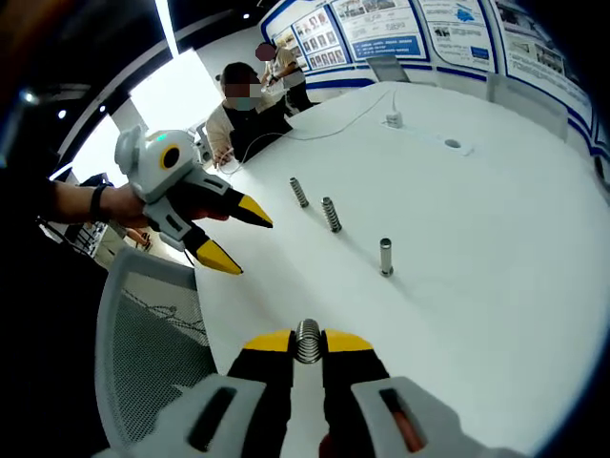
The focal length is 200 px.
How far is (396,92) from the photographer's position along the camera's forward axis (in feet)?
2.147

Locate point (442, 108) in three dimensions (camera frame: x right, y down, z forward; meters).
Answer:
(0.444, -0.425, 0.452)

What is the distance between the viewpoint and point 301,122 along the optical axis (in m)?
0.675

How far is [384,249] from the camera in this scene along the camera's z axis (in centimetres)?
18.1

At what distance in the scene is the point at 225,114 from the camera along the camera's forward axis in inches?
32.57

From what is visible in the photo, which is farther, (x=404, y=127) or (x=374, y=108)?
(x=374, y=108)

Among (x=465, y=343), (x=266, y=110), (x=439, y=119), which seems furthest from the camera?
(x=266, y=110)

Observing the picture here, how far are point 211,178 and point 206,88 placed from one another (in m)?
4.423

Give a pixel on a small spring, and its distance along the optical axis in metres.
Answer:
(307,340), 0.105 metres

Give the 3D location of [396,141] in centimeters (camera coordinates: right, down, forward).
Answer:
(19.8, -21.6, 39.0)

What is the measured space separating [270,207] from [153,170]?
0.823 feet

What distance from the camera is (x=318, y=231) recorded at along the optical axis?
0.300 metres

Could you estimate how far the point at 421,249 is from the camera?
221 mm

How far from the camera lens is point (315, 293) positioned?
0.777ft

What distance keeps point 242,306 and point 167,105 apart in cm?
453.0

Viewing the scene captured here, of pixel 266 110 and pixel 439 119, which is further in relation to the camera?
pixel 266 110

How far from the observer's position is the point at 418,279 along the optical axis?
20.1cm

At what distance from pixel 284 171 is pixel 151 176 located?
13.46 inches
